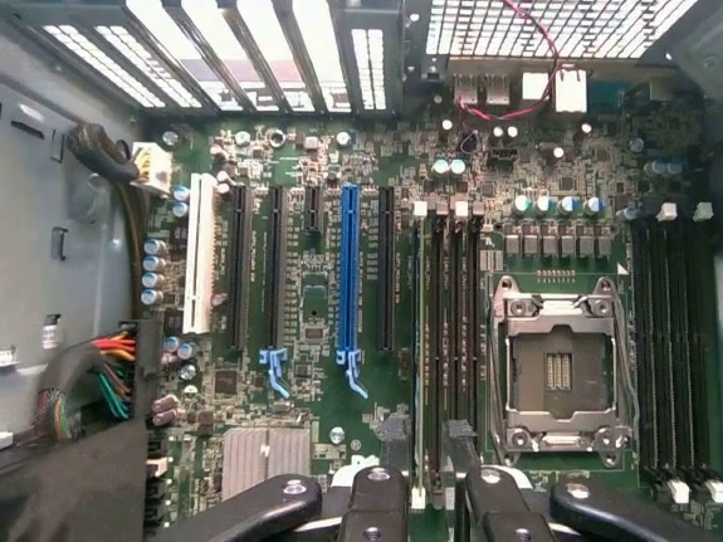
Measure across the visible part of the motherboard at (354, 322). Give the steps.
True span: about 28.7 cm
Edges: (165, 329), (675, 311)
Span in the image = sqrt((675 - 165)^2 + (329 - 311)^2) = 510 px
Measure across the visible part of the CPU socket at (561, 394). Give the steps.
True span: about 8.5 cm
Edges: (561, 294), (561, 450)
Span in the image = 450 - 294 = 156 px
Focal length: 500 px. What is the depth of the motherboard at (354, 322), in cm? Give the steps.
Distance from the camera = focal length * true span / span in the image = 500 * 28.7 / 510 = 28.1 cm
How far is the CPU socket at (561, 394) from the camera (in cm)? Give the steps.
Distance from the camera = focal length * true span / span in the image = 500 * 8.5 / 156 = 27.2 cm
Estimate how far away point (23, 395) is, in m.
0.199
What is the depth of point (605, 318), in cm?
27.3
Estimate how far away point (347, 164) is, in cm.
28.8
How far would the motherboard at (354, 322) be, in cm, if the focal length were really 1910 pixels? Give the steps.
Distance from the camera = focal length * true span / span in the image = 1910 * 28.7 / 510 = 107.5 cm
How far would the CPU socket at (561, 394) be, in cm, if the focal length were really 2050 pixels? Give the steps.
Distance from the camera = focal length * true span / span in the image = 2050 * 8.5 / 156 = 111.7 cm
